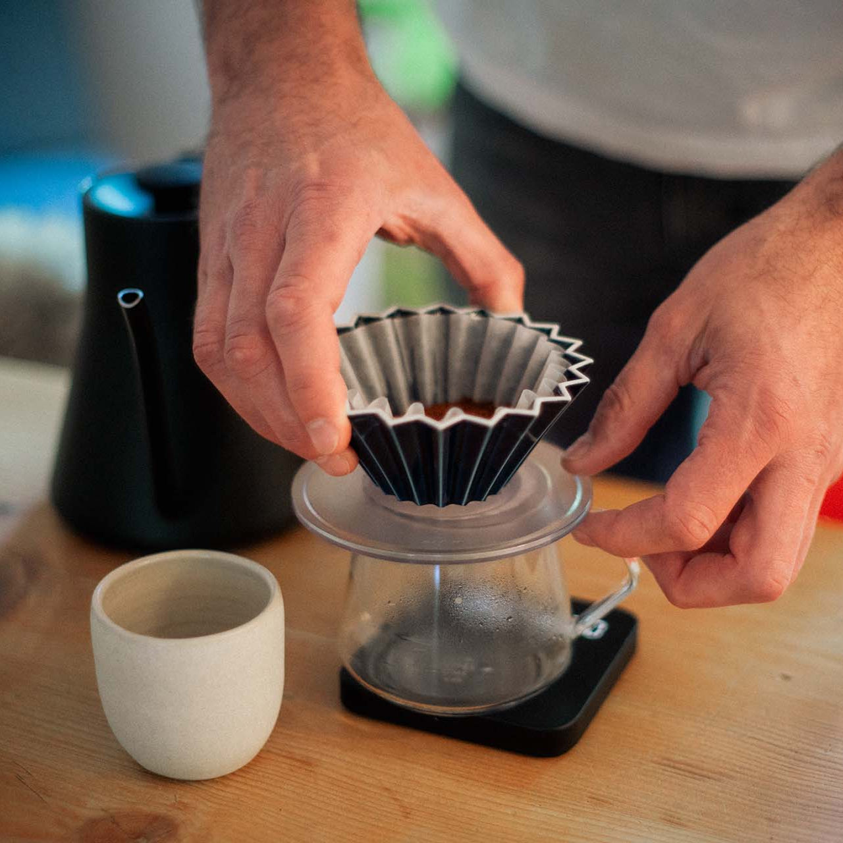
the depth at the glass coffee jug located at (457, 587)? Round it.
approximately 25 inches
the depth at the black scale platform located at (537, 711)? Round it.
approximately 26 inches
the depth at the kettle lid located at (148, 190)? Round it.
approximately 29 inches
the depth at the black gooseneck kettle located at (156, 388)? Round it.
approximately 28 inches
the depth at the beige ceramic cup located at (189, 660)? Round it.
approximately 24 inches
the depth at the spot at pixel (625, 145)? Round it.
approximately 37 inches
